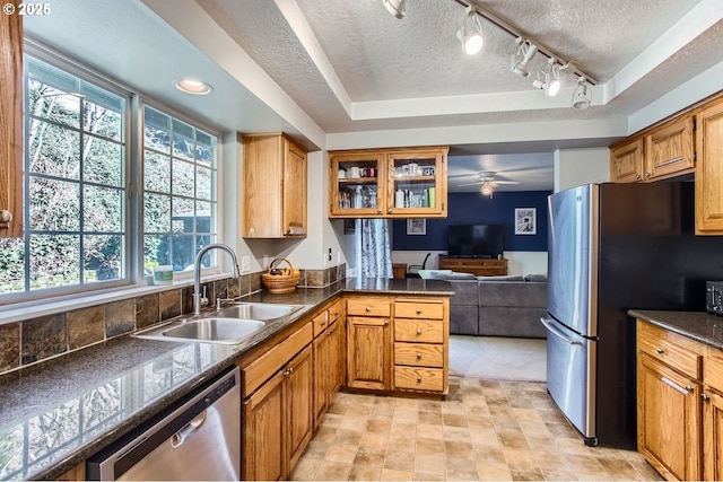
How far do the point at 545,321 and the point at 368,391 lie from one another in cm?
152

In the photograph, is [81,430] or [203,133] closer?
[81,430]

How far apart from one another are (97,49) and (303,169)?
1684 millimetres

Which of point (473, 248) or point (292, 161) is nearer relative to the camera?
point (292, 161)

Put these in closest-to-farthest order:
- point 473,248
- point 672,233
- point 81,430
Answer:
point 81,430, point 672,233, point 473,248

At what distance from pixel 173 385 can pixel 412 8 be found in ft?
5.94

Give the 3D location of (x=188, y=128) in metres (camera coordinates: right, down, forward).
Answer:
(-1.12, -0.73, 2.23)

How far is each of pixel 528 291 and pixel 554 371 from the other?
5.83 ft

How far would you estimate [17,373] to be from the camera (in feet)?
3.73

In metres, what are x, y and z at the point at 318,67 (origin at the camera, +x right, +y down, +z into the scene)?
(-0.24, -0.95, 1.90)

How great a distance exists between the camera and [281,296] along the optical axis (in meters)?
2.55

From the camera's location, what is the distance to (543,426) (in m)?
2.38

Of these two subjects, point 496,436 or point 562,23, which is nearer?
point 562,23

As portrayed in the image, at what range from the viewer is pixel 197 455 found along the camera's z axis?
113cm

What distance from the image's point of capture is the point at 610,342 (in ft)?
7.00

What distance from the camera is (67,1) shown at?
1.12 m

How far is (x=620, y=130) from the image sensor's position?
2.68 meters

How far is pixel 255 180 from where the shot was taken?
2547 mm

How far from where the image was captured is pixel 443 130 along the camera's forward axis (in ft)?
9.61

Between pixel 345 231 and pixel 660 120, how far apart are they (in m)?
2.65

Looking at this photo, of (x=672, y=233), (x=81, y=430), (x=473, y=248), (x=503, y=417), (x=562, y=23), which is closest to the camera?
(x=81, y=430)

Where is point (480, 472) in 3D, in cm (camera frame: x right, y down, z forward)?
(66, 128, 191)

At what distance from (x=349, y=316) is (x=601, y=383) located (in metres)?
1.75
